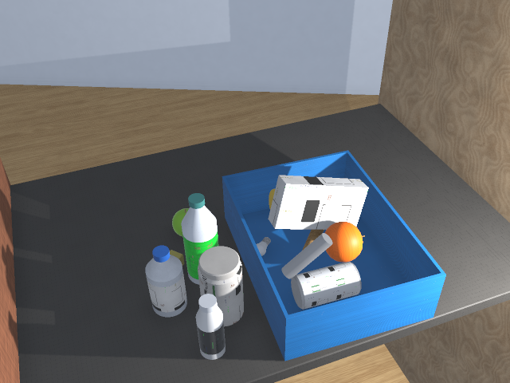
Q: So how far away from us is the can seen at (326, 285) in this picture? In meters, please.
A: About 1.031 metres
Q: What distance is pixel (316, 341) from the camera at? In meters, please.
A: About 0.972 metres
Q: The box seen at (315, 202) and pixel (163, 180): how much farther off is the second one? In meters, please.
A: About 0.315 metres
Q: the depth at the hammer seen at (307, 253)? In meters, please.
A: About 1.014 metres
